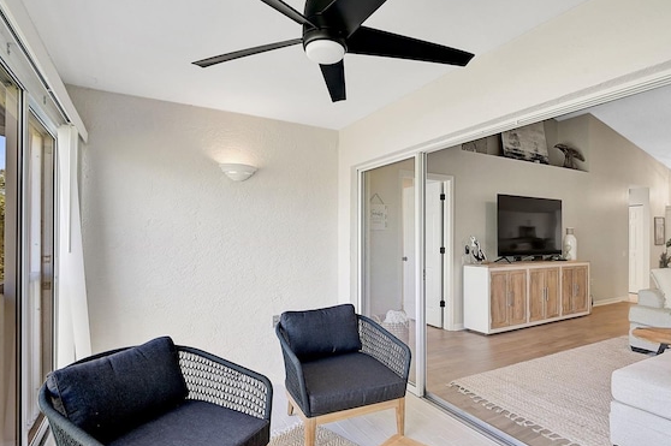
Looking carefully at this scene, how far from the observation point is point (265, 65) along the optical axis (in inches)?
98.8

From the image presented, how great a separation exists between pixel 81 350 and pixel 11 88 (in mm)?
1668

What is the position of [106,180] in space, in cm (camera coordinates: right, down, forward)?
(-179, -33, 298)

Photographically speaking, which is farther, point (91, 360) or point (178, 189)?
point (178, 189)

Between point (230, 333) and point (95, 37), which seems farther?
point (230, 333)

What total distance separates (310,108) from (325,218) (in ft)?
3.68

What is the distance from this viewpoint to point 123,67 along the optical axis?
2.58 m

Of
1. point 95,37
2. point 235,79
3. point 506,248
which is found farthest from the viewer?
point 506,248

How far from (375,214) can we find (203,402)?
2343mm

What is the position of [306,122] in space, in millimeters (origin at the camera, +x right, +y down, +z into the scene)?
(-287, -994, 3723)

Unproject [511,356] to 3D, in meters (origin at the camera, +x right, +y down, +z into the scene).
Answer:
(1.87, 1.42, 3.88)

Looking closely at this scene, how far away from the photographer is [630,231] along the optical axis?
4.30m

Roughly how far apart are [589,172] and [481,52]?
4.52m

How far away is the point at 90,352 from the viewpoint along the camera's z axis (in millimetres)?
2664

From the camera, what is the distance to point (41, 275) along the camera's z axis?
249 cm

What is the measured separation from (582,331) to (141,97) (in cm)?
552

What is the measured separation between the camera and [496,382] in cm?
320

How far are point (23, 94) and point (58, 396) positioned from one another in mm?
1439

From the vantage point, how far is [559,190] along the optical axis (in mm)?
5572

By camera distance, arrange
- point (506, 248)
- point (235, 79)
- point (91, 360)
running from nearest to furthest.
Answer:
point (91, 360), point (235, 79), point (506, 248)

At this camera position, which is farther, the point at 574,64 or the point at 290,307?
the point at 290,307

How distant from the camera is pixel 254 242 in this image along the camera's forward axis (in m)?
3.52

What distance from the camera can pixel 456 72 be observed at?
2536 mm
